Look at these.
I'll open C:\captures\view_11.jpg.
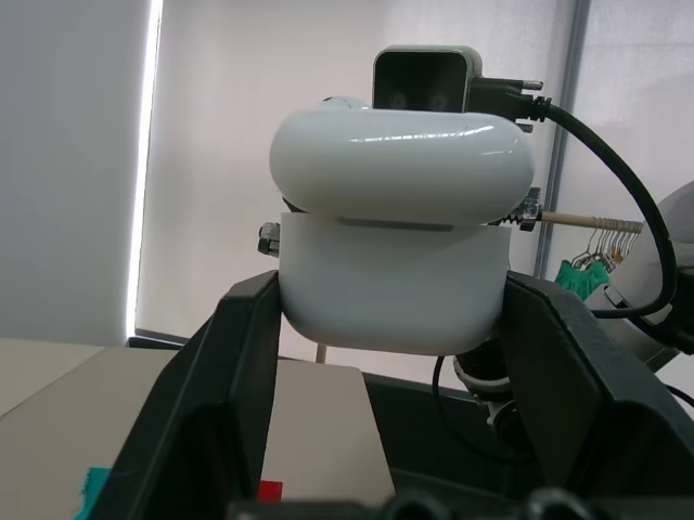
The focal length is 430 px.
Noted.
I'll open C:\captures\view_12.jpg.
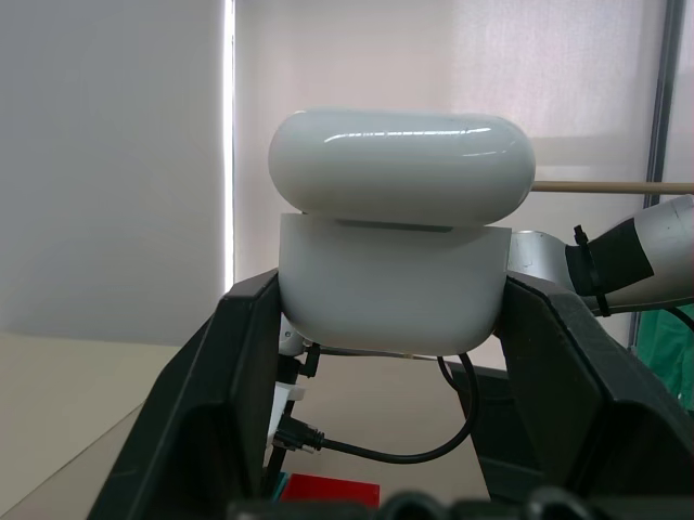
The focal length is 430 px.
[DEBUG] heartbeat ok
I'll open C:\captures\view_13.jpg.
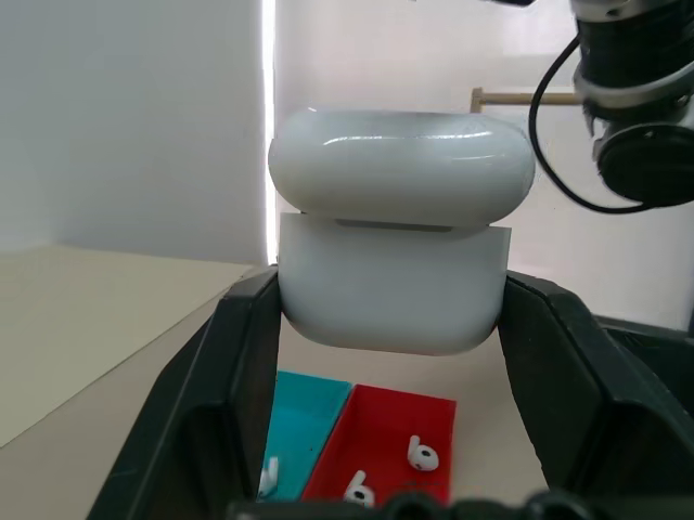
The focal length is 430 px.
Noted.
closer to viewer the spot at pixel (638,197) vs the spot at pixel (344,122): The spot at pixel (344,122).
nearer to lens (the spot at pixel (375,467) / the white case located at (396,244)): The white case located at (396,244).
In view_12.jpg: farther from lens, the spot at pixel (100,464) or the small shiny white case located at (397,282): The spot at pixel (100,464).
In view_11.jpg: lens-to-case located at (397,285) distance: 91 millimeters.
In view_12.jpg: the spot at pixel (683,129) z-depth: 932 millimeters.
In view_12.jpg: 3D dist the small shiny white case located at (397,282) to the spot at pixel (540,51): 1093 millimeters.
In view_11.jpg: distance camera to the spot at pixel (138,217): 1128 millimeters.
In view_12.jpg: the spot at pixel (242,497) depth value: 75 millimeters.
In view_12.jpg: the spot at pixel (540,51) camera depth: 967 millimeters.
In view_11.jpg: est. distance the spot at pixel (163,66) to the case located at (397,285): 1169 millimeters.
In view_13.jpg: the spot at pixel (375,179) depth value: 76 millimeters.
